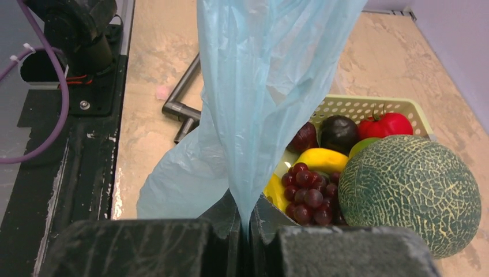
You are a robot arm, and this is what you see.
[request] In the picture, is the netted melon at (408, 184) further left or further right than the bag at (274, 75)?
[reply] right
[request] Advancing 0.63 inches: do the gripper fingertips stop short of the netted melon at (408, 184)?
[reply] yes
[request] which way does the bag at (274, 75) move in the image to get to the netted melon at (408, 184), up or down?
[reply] down
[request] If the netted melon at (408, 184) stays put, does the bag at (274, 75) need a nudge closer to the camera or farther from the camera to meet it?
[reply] farther
